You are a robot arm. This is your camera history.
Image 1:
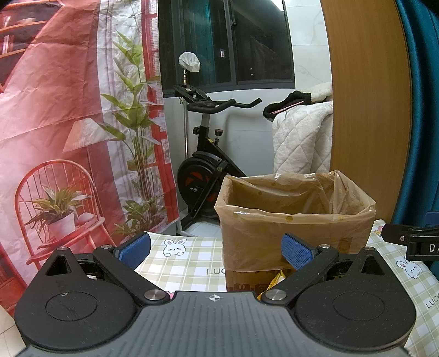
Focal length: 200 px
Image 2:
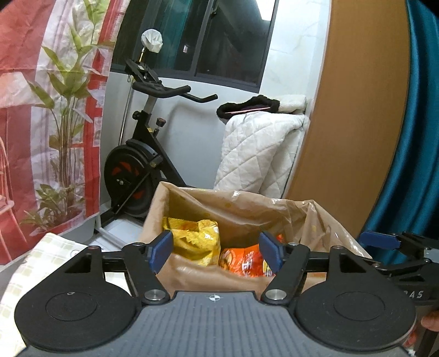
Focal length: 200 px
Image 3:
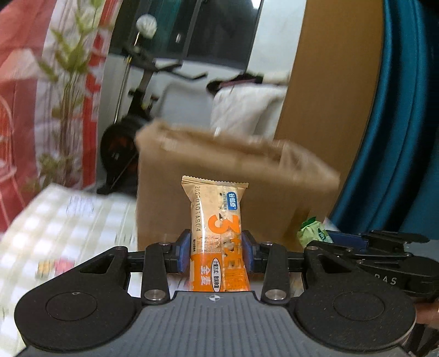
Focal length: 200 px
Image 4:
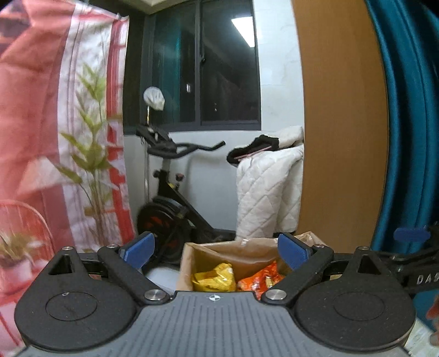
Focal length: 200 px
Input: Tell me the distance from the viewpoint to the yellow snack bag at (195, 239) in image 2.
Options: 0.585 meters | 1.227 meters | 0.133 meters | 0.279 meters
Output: 0.279 meters
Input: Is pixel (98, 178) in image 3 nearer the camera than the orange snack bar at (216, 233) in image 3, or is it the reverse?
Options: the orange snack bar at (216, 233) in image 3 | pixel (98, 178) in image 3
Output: the orange snack bar at (216, 233) in image 3
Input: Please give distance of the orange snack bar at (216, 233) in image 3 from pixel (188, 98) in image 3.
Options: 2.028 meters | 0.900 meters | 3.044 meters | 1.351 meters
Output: 1.351 meters
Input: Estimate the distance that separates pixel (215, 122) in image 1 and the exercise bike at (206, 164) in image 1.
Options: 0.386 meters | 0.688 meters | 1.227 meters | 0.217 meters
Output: 0.386 meters
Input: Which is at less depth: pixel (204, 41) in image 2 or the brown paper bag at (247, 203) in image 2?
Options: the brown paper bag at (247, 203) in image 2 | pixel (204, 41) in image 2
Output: the brown paper bag at (247, 203) in image 2
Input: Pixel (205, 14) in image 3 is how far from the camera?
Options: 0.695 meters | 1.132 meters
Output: 1.132 meters
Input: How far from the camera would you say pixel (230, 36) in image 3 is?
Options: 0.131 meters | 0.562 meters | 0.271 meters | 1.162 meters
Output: 1.162 meters
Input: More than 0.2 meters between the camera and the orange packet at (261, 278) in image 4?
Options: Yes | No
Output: Yes
